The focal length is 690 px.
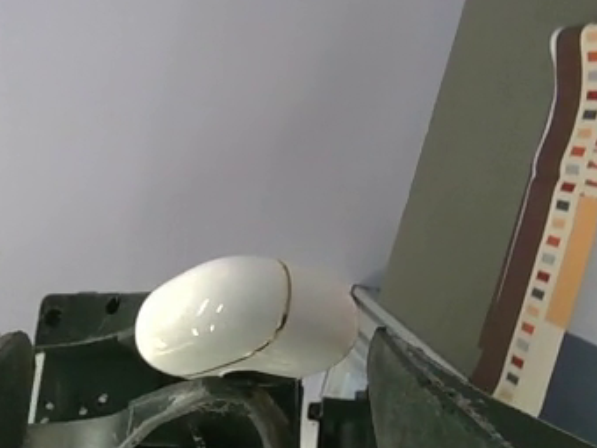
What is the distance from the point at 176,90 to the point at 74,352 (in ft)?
1.659

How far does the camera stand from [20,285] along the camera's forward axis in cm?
72.0

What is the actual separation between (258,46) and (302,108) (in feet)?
0.271

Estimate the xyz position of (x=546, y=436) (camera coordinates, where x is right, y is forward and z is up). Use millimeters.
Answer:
(33, 95, -29)

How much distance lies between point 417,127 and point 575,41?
10.79 inches

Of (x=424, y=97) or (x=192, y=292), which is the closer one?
(x=192, y=292)

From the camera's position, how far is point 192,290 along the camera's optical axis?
0.155m

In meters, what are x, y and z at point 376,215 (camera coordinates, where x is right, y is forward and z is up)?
(0.090, 0.829, 0.010)

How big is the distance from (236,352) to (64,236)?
2.026ft

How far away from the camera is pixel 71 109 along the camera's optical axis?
694mm

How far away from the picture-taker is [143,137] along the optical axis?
0.724m

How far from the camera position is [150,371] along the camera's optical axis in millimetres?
250

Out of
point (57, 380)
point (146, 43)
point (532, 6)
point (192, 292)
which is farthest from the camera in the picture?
point (146, 43)

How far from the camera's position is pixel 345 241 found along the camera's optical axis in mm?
826

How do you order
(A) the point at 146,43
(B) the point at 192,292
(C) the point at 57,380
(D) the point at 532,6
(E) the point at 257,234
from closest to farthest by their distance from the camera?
(B) the point at 192,292 → (C) the point at 57,380 → (D) the point at 532,6 → (A) the point at 146,43 → (E) the point at 257,234

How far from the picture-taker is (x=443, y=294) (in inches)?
26.79

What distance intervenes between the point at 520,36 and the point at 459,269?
0.216 metres

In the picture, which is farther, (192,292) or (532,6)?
(532,6)

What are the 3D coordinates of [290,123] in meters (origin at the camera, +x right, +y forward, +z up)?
(-0.010, 0.770, 0.110)

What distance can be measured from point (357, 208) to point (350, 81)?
14.5cm

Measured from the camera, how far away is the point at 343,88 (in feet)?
2.550

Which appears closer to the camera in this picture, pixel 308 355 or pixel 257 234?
pixel 308 355

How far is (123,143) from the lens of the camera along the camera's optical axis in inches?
28.29
